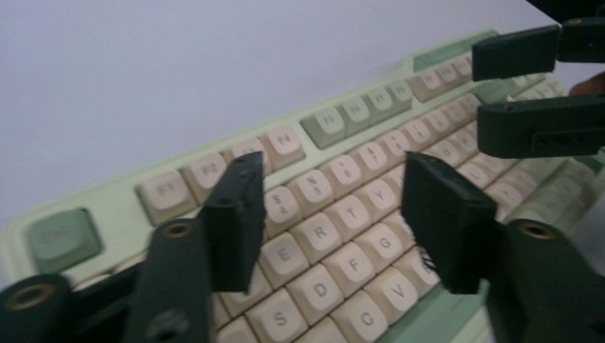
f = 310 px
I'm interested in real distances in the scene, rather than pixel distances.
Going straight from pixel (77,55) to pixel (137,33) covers 4.2 cm.
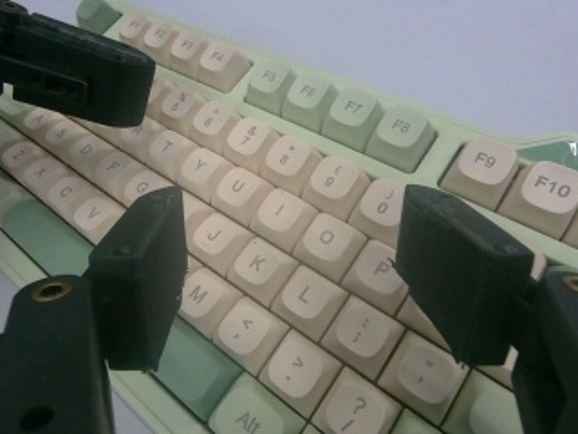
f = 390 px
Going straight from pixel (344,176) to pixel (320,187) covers 0.8 cm.
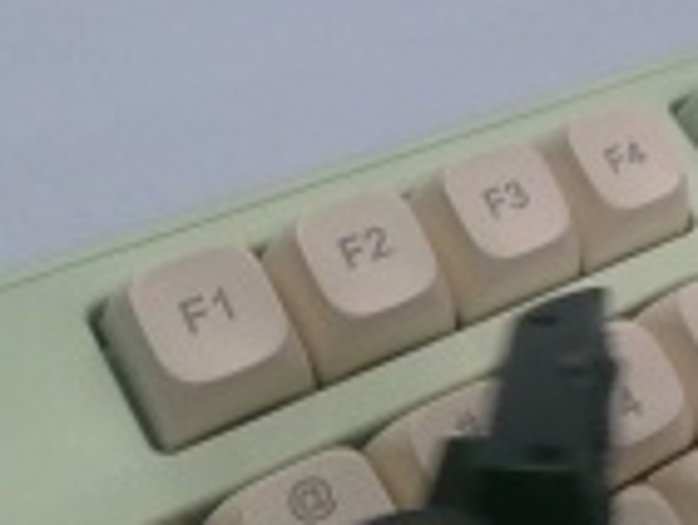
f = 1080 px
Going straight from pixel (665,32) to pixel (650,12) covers 0.6 cm.
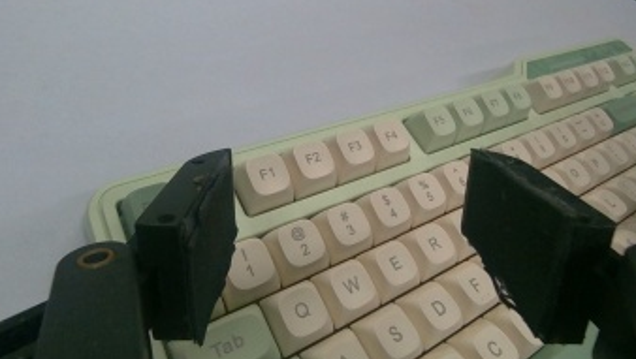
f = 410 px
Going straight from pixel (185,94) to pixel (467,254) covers 15.1 cm.
